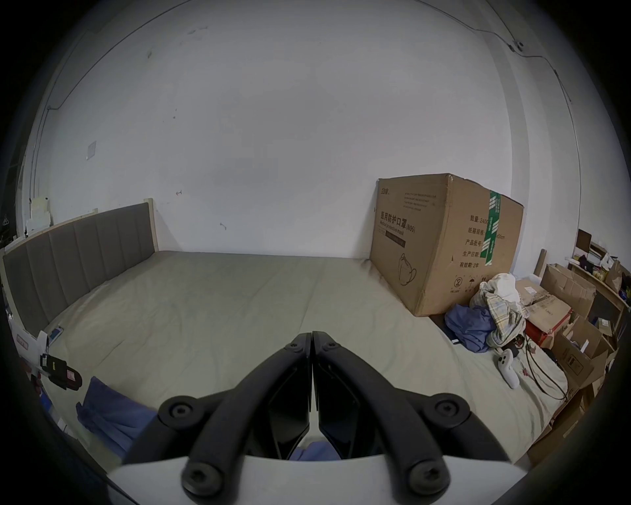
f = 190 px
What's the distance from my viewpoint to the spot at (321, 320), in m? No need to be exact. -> 0.57
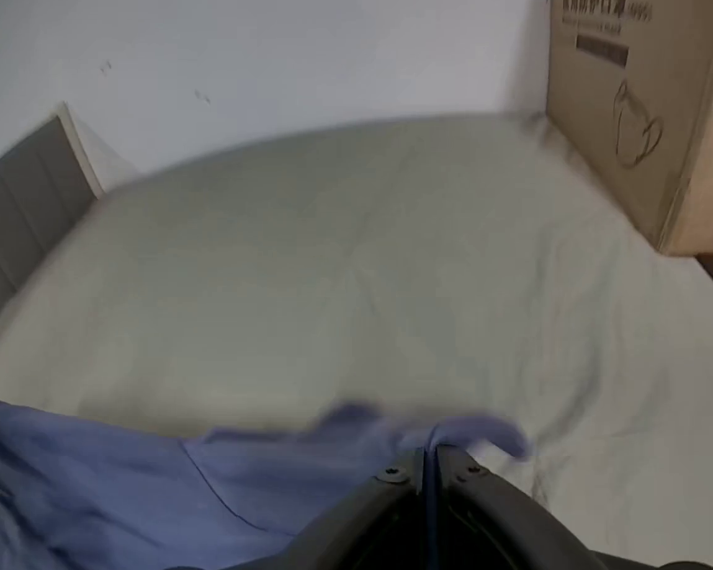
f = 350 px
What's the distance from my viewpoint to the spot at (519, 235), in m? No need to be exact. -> 0.40
